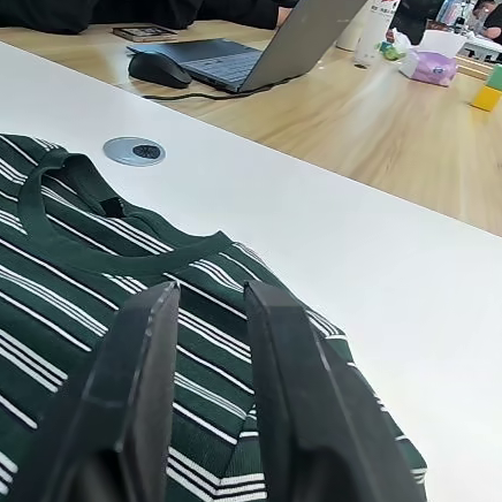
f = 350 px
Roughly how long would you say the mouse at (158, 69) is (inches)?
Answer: It comes to about 3.6 in.
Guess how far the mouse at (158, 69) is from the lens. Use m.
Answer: It's roughly 0.528 m from the lens.
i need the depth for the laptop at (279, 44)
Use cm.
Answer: Looks like 53.3 cm.
